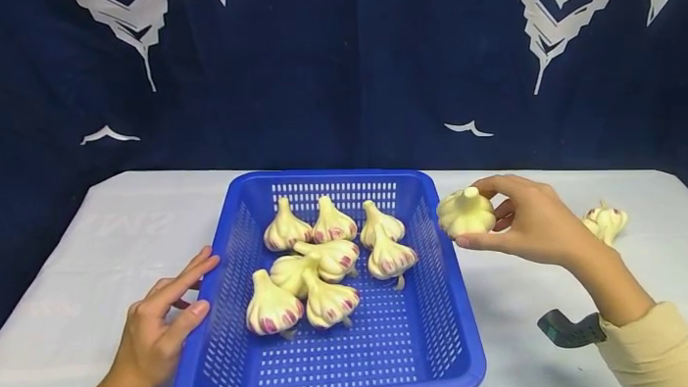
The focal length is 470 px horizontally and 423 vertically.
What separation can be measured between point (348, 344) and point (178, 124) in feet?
1.452

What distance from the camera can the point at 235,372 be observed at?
497 millimetres

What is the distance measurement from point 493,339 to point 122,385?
0.384 meters

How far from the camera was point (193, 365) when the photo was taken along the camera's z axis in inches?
16.88

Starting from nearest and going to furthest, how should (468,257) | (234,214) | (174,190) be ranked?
1. (234,214)
2. (468,257)
3. (174,190)

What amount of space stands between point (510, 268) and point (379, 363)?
0.788 ft

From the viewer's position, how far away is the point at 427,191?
0.626 m

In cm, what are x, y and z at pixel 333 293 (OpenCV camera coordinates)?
(-1.0, 12.4, 53.6)

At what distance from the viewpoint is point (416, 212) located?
0.630m

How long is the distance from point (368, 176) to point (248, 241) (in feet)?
0.607

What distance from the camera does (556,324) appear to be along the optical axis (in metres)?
0.412

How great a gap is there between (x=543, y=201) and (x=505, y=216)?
79mm

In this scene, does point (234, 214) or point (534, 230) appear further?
point (234, 214)

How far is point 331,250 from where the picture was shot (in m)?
0.590

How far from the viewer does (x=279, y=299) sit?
1.765ft

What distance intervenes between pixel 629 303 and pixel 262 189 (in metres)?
0.466

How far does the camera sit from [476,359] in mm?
418

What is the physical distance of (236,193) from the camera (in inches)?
24.23

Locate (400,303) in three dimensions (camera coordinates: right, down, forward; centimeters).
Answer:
(7.1, 15.5, 58.7)

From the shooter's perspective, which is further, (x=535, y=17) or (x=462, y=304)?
(x=535, y=17)

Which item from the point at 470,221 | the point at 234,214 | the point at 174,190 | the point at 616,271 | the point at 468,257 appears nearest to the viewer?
the point at 616,271

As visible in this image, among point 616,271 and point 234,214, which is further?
point 234,214

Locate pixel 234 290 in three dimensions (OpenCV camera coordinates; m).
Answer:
(-0.116, 0.116, 0.535)
